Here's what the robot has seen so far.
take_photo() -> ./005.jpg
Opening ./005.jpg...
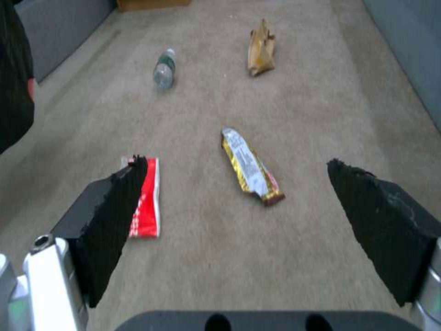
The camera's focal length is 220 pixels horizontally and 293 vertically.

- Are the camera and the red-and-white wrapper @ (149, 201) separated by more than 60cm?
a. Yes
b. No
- b. No
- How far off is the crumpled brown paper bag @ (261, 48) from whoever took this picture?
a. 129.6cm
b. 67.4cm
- b. 67.4cm
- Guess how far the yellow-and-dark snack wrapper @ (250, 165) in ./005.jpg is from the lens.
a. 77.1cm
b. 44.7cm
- b. 44.7cm
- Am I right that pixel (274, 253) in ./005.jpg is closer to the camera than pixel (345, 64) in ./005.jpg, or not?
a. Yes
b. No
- a. Yes
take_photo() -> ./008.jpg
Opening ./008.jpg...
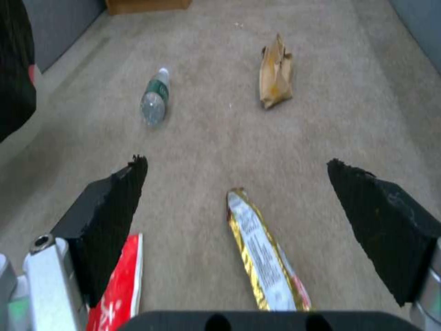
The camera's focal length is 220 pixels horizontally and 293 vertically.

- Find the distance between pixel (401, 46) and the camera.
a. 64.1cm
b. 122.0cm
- a. 64.1cm
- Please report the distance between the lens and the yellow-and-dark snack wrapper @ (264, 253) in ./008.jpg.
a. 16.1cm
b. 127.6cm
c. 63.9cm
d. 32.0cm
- d. 32.0cm
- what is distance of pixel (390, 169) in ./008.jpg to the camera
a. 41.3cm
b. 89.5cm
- a. 41.3cm
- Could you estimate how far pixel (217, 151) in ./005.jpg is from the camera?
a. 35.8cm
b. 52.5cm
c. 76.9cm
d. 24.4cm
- b. 52.5cm
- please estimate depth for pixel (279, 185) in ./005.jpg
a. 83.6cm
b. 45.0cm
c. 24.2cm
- b. 45.0cm
